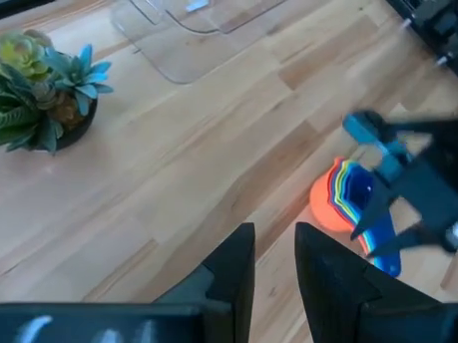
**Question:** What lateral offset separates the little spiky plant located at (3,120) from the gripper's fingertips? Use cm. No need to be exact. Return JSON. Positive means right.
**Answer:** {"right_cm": -20}

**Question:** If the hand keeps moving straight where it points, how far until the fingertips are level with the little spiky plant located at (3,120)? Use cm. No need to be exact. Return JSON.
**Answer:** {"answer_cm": 15}

